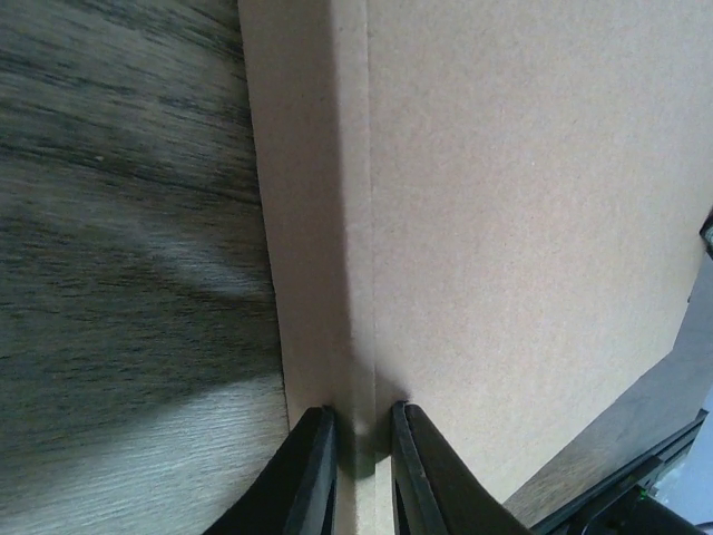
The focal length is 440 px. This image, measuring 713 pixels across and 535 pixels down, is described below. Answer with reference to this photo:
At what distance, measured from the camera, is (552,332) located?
148mm

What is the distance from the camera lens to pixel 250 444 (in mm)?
111

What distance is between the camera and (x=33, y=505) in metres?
0.083

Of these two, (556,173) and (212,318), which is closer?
(212,318)

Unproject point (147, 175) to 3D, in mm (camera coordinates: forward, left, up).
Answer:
(76, 37, 17)

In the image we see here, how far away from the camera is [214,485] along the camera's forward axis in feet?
0.355

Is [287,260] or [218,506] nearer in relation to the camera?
[287,260]

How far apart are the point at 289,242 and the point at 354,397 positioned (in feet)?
0.107

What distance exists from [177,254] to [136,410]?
34mm

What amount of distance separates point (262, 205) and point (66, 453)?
61mm

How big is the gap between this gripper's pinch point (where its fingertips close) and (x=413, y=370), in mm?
18

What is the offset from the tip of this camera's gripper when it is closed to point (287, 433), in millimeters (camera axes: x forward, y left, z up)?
(23, 20, -9)

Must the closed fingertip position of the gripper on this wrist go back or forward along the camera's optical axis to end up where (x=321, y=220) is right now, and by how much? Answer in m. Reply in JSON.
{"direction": "back", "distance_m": 0.020}

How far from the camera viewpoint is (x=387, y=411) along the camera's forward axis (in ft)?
0.322

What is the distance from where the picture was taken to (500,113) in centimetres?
9.7

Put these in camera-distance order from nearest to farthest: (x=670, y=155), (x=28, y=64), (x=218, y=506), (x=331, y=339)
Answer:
1. (x=28, y=64)
2. (x=331, y=339)
3. (x=218, y=506)
4. (x=670, y=155)

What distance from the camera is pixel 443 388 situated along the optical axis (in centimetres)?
11.3

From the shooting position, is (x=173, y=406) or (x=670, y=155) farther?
(x=670, y=155)

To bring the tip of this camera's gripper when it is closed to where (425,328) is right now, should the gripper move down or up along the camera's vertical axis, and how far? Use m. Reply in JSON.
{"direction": "up", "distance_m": 0.022}

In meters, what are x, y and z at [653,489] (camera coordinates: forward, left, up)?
(0.471, -0.319, -0.238)

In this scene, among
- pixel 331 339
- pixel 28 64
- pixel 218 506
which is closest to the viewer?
pixel 28 64

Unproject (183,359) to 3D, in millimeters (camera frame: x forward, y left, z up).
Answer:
(91, 37, -19)

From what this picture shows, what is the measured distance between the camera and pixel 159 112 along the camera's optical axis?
73 mm

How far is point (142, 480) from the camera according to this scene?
0.095m

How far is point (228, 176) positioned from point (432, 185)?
0.134 ft

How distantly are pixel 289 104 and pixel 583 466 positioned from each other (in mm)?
343

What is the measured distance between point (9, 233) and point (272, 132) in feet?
0.146
